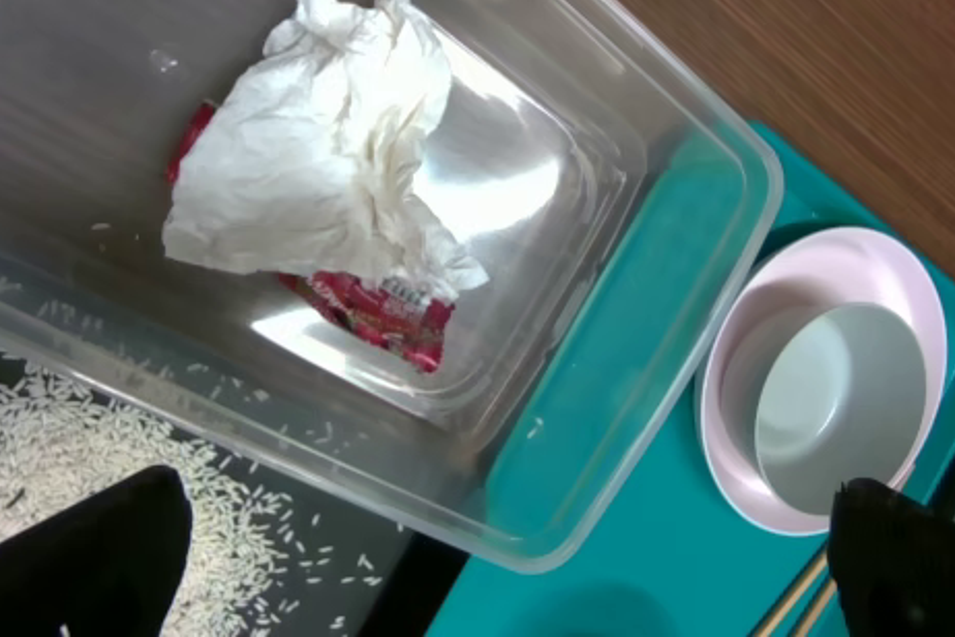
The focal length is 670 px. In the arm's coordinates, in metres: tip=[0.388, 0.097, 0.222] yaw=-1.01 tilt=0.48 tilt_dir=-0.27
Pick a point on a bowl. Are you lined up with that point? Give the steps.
Bowl: pixel (829, 367)
Going straight down, the gripper lands at: (342, 288)
Gap right in the picture ≈ 0.291 m
Gap up in the picture ≈ -0.069 m
Picture right, in the arm's axes = (cos(yaw), sin(yaw)) = (cos(-1.01), sin(-1.01)) = (0.532, -0.847)
Picture up, in the arm's axes = (-sin(yaw), cos(yaw)) = (0.847, 0.532)
Move = gap right * picture right + gap up * picture up = 0.291 * (0.532, -0.847) + (-0.069) * (0.847, 0.532) = (0.096, -0.283) m
New position = tip + move = (0.388, 0.097) + (0.096, -0.283) = (0.484, -0.186) m
Distance to move = sqrt(0.096^2 + (-0.283)^2) = 0.299 m
Lined up (within 0.02 m)? 0.299 >= 0.02, so no
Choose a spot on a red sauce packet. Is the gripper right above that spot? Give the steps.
Red sauce packet: pixel (389, 315)
Going straight down, the gripper lands at: (342, 288)
Gap right in the picture ≈ 0.019 m
Gap up in the picture ≈ -0.013 m
Picture right, in the arm's axes = (cos(yaw), sin(yaw)) = (cos(-1.01), sin(-1.01)) = (0.532, -0.847)
Picture up, in the arm's axes = (-sin(yaw), cos(yaw)) = (0.847, 0.532)
Move = gap right * picture right + gap up * picture up = 0.019 * (0.532, -0.847) + (-0.013) * (0.847, 0.532) = (-0.001, -0.023) m
New position = tip + move = (0.388, 0.097) + (-0.001, -0.023) = (0.387, 0.074) m
Distance to move = sqrt((-0.001)^2 + (-0.023)^2) = 0.023 m
Lined up (within 0.02 m)? 0.023 >= 0.02, so no
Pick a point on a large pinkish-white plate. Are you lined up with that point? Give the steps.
Large pinkish-white plate: pixel (848, 265)
Going straight down, the gripper lands at: (342, 288)
Gap right in the picture ≈ 0.295 m
Gap up in the picture ≈ -0.007 m, after correcting for the viewing angle (in raw pixels, the point is above the landing spot)
Picture right, in the arm's axes = (cos(yaw), sin(yaw)) = (cos(-1.01), sin(-1.01)) = (0.532, -0.847)
Picture up, in the arm's axes = (-sin(yaw), cos(yaw)) = (0.847, 0.532)
Move = gap right * picture right + gap up * picture up = 0.295 * (0.532, -0.847) + (-0.007) * (0.847, 0.532) = (0.151, -0.254) m
New position = tip + move = (0.388, 0.097) + (0.151, -0.254) = (0.539, -0.157) m
Distance to move = sqrt(0.151^2 + (-0.254)^2) = 0.295 m
Lined up (within 0.02 m)? 0.295 >= 0.02, so no
